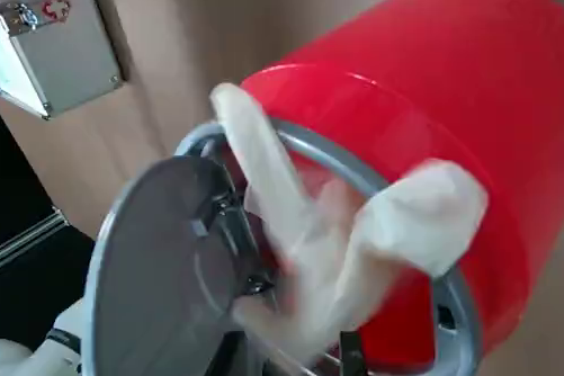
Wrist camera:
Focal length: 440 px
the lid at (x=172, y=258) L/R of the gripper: left
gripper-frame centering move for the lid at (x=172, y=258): 50 millimeters to the left and 27 millimeters up
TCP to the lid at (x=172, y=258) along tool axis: 24 millimeters
